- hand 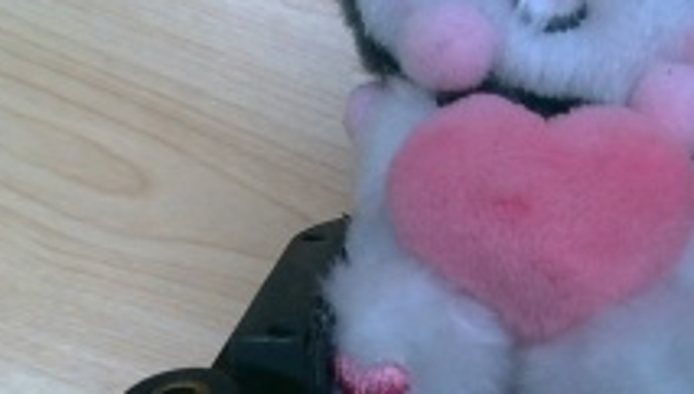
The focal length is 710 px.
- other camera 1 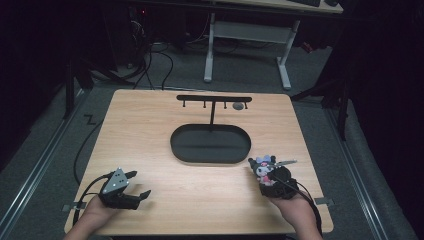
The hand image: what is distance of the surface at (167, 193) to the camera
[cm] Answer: From the lens, the surface at (167, 193) is about 15.5 cm away.
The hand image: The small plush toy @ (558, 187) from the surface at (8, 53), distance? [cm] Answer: A straight line from the small plush toy @ (558, 187) to the surface at (8, 53) would be 14.3 cm long.
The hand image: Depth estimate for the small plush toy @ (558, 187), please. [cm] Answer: The camera depth at the small plush toy @ (558, 187) is 5.8 cm.
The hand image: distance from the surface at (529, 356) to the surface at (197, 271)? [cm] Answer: The 3D distance between the surface at (529, 356) and the surface at (197, 271) comes to 9.9 cm.
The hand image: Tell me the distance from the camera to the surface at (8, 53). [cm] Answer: The picture puts the surface at (8, 53) at a depth of 16.7 cm.
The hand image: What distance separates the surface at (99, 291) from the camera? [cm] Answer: The picture puts the surface at (99, 291) at a depth of 15.2 cm.
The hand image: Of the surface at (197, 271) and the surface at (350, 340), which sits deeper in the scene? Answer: Between the surface at (197, 271) and the surface at (350, 340), the object deeper in the scene is the surface at (197, 271).
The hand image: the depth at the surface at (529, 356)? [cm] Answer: The z-distance from the camera to the surface at (529, 356) is 6.3 cm.
